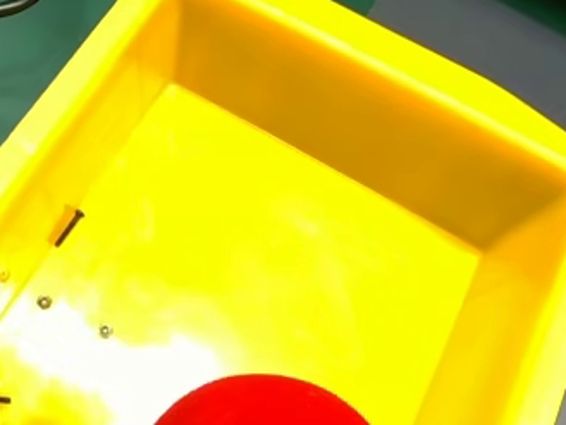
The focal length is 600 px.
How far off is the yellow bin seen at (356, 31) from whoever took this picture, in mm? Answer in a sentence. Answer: I'd say 171 millimetres.
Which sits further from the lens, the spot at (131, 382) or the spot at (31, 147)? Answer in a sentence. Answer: The spot at (131, 382), it's more distant.
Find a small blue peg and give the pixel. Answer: I can't see the small blue peg here.
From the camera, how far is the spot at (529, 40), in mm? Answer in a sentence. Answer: Its depth is about 250 millimetres.
